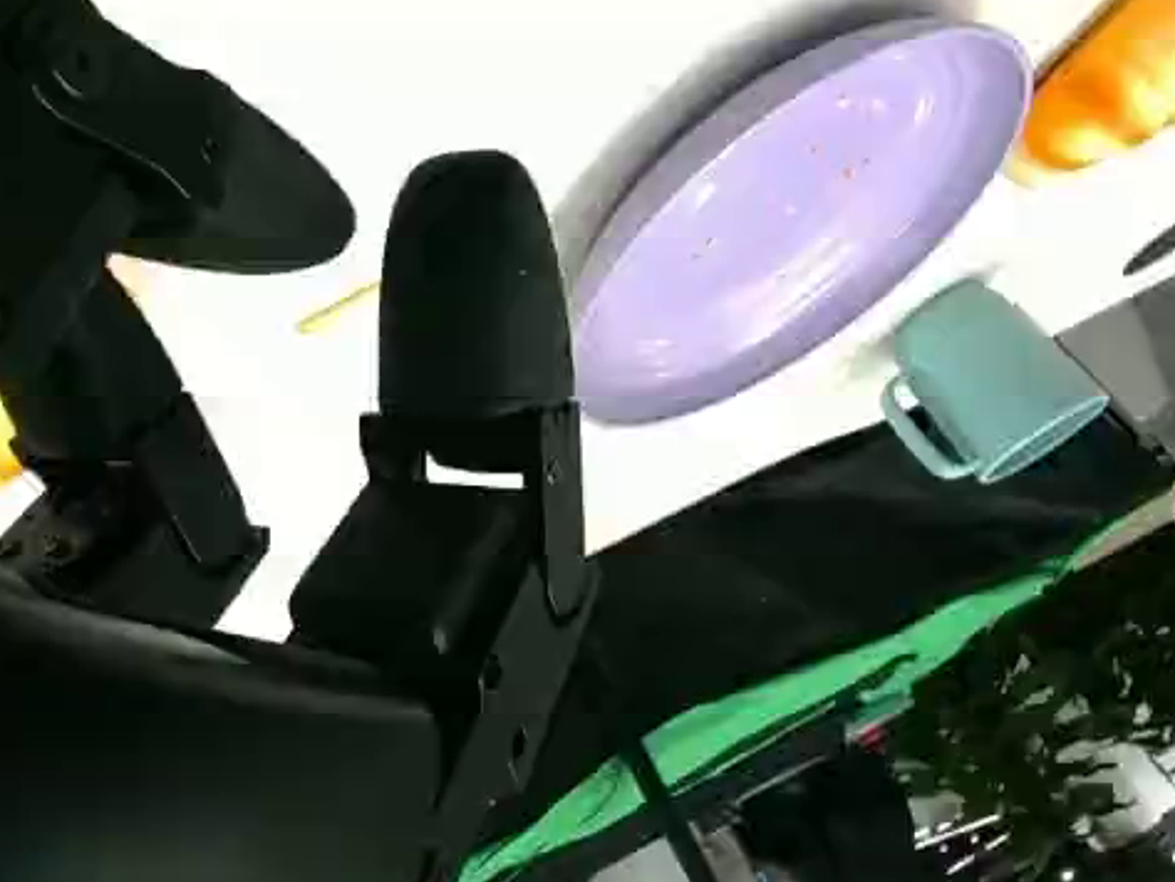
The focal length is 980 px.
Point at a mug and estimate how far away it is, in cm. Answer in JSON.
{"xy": [1000, 390], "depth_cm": 51.4}
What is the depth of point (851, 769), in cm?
345.5
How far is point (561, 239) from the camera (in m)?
0.321
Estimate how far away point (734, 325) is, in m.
0.423
